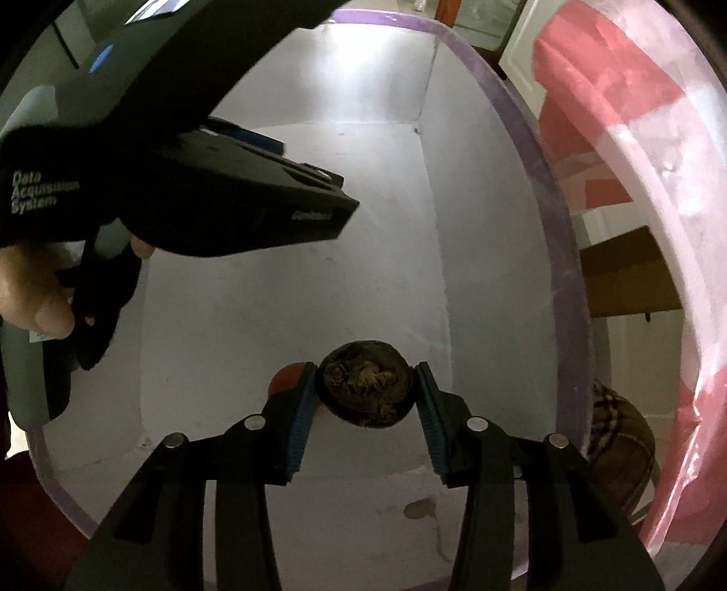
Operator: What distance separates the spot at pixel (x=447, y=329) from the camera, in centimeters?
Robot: About 17.9 centimeters from the camera.
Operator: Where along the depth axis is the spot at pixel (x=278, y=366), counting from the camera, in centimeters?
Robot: The depth is 17.0 centimeters.
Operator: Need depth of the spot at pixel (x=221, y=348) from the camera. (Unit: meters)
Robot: Its depth is about 0.170 meters.
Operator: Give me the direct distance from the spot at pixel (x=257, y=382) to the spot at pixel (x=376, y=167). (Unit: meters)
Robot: That's roughly 0.179 meters.
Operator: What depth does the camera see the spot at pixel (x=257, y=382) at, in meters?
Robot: Maybe 0.167 meters.
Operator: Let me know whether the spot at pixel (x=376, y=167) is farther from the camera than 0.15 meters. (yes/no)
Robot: Yes.
